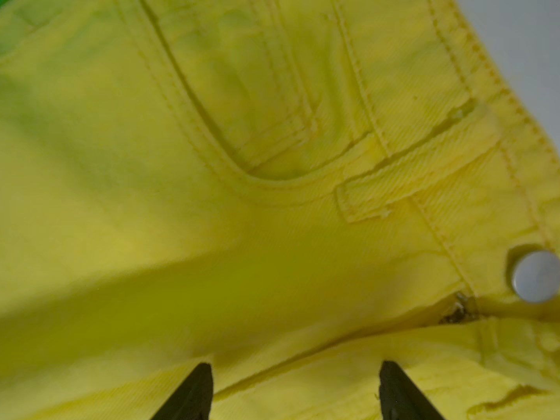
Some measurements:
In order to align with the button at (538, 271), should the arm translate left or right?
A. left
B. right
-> B. right
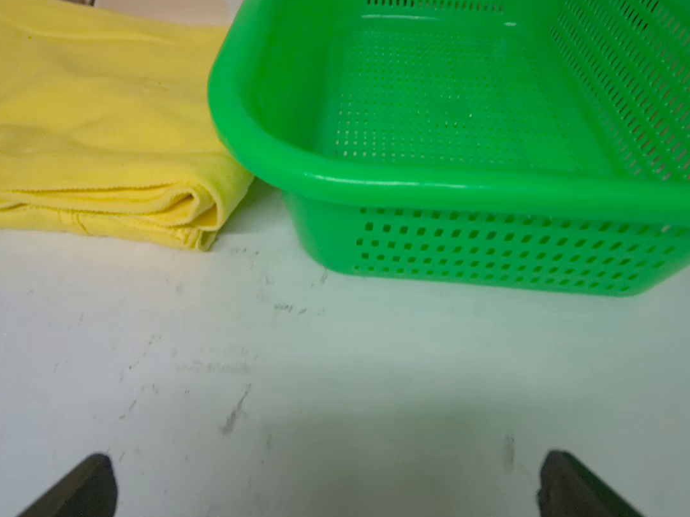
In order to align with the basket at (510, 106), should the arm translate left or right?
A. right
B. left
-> A. right
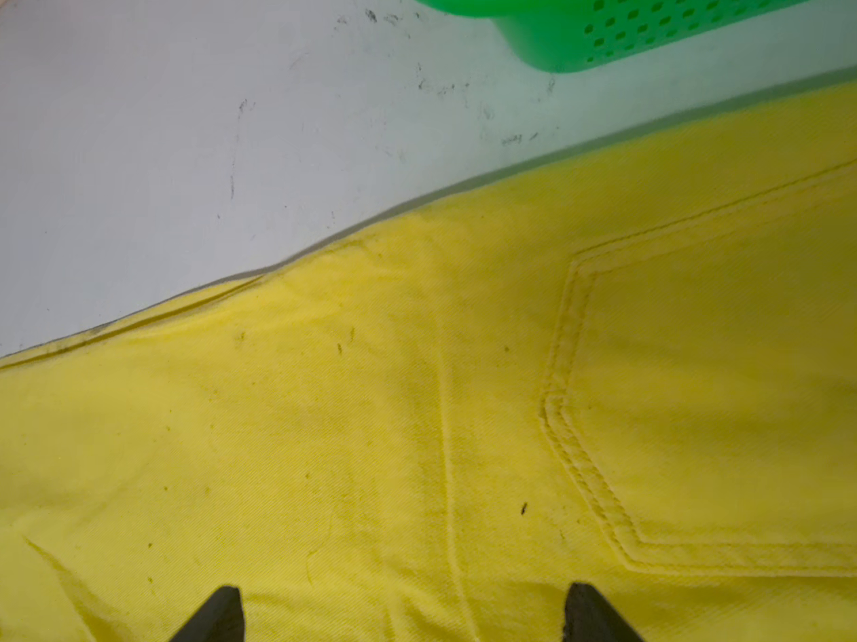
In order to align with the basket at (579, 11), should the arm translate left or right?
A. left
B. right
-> B. right
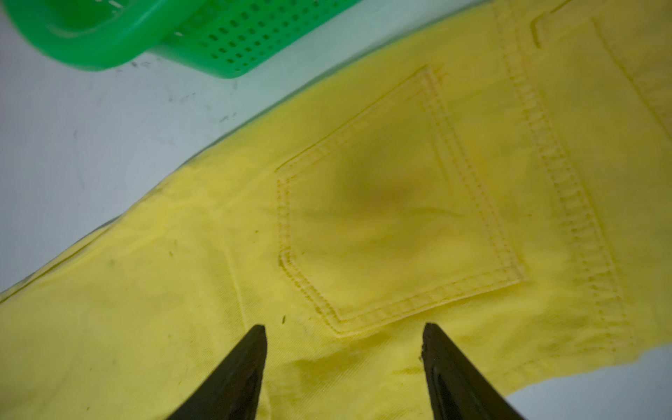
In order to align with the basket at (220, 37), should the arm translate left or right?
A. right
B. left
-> B. left
